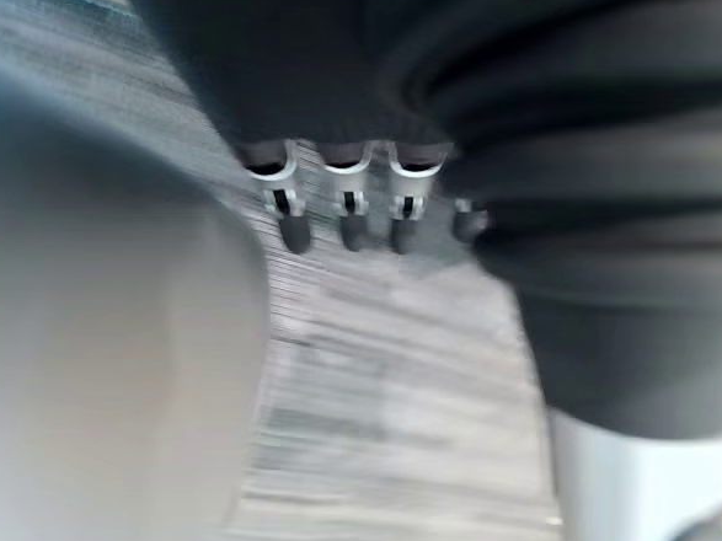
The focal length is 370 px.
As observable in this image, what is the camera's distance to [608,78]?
0.05 m

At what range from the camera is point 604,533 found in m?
0.08

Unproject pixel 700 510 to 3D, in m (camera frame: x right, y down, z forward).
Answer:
(0.067, 0.047, 0.071)

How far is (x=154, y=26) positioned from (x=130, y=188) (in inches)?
2.26

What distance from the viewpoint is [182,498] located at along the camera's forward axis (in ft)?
0.38

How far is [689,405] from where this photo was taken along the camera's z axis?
6.3 cm

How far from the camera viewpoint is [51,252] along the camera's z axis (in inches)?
3.61

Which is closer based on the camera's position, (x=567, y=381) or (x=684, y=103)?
(x=684, y=103)

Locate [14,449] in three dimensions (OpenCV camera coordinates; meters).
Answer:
(-0.074, 0.038, 0.081)

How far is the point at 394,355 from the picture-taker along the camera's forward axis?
2.116ft

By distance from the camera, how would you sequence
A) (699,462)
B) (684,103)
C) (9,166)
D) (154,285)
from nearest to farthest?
(684,103), (699,462), (9,166), (154,285)

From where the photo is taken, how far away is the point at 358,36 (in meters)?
0.06

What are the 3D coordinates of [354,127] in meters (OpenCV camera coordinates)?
(-0.001, -0.031, 0.081)

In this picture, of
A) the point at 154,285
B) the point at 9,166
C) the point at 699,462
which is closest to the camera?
the point at 699,462

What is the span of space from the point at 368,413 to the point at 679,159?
25.54 inches

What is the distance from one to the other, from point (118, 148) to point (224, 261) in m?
0.05

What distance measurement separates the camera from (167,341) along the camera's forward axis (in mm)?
112

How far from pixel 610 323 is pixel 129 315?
0.372ft

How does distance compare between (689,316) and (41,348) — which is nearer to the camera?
(689,316)

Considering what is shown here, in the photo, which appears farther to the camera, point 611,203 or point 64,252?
point 64,252

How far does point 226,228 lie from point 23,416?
7.7cm

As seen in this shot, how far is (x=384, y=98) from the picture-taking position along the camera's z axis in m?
0.07

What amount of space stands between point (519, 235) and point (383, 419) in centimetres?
64.1
